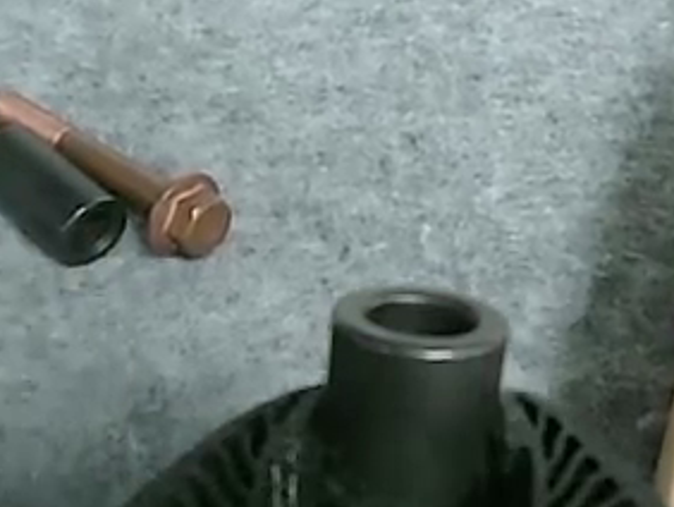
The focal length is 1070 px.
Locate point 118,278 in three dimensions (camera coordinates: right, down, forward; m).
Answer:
(-0.048, 0.005, 0.244)

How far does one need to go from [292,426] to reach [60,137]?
16.0 centimetres

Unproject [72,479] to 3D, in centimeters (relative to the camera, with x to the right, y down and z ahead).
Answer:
(-4.9, 4.2, 21.2)

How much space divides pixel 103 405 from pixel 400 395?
121 millimetres

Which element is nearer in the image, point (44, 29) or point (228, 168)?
point (228, 168)

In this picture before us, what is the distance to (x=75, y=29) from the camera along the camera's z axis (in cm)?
30.2

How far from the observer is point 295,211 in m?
0.258

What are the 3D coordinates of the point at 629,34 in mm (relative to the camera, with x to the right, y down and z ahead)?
(85, -64, 304)

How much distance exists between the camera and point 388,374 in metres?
0.114

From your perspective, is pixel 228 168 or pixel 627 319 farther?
pixel 228 168

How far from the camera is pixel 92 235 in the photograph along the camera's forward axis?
243mm

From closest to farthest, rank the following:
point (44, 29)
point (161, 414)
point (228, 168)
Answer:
point (161, 414), point (228, 168), point (44, 29)

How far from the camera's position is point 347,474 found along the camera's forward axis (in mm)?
119

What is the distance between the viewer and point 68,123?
0.874 feet

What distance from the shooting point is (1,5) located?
1.012 feet

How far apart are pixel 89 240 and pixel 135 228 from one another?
1.4cm

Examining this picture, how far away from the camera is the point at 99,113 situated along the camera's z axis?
28.0 cm

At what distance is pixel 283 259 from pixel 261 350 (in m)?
0.026

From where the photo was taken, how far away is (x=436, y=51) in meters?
0.299

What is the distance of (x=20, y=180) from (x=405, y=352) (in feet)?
0.513

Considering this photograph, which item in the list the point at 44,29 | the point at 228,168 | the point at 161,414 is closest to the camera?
the point at 161,414

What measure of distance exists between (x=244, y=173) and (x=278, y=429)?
15.3 centimetres
